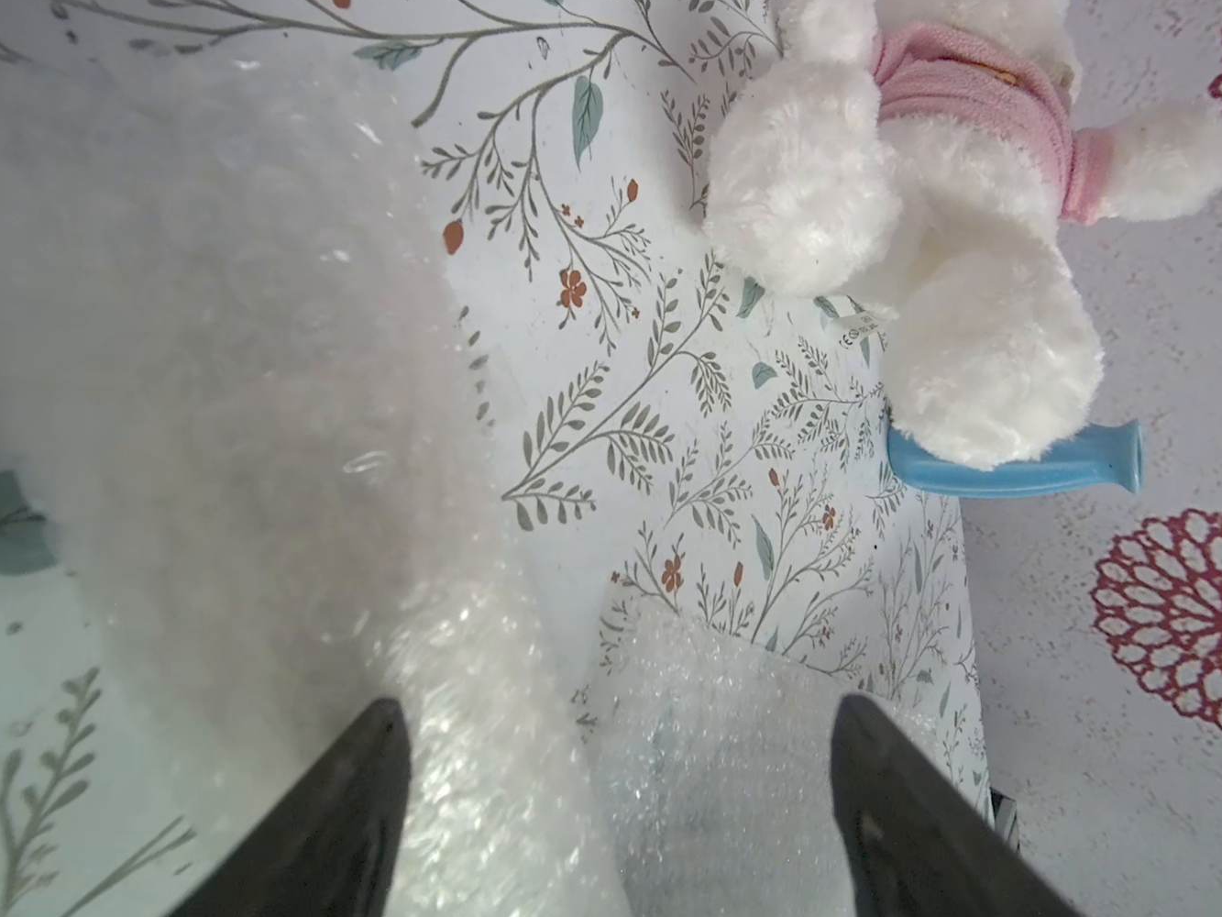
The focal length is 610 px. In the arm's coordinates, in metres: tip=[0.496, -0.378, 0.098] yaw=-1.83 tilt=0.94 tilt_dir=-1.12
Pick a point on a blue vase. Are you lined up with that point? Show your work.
Blue vase: pixel (1096, 458)
Going straight down, the gripper lands at: (379, 615)
Error right in the image ≈ 0.363 m
Error up in the image ≈ 0.029 m
Image right, in the arm's axes = (cos(yaw), sin(yaw)) = (cos(-1.83), sin(-1.83)) = (-0.256, -0.967)
Image up, in the arm's axes = (-sin(yaw), cos(yaw)) = (0.967, -0.256)
Move = error right × image right + error up × image up = 0.363 × (-0.256, -0.967) + 0.029 × (0.967, -0.256) = (-0.065, -0.358) m
Target = tip + move = (0.496, -0.378) + (-0.065, -0.358) = (0.431, -0.736) m
Length of the move = √((-0.065)² + (-0.358)²) = 0.364 m
Lined up (within 0.02 m)? 0.364 ≥ 0.02, so no
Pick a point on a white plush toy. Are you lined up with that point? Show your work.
White plush toy: pixel (968, 156)
Going straight down, the gripper lands at: (379, 615)
Error right in the image ≈ 0.242 m
Error up in the image ≈ 0.165 m
Image right, in the arm's axes = (cos(yaw), sin(yaw)) = (cos(-1.83), sin(-1.83)) = (-0.256, -0.967)
Image up, in the arm's axes = (-sin(yaw), cos(yaw)) = (0.967, -0.256)
Move = error right × image right + error up × image up = 0.242 × (-0.256, -0.967) + 0.165 × (0.967, -0.256) = (0.098, -0.276) m
Target = tip + move = (0.496, -0.378) + (0.098, -0.276) = (0.594, -0.654) m
Length of the move = √(0.098² + (-0.276)²) = 0.293 m
Lined up (within 0.02 m)? 0.293 ≥ 0.02, so no
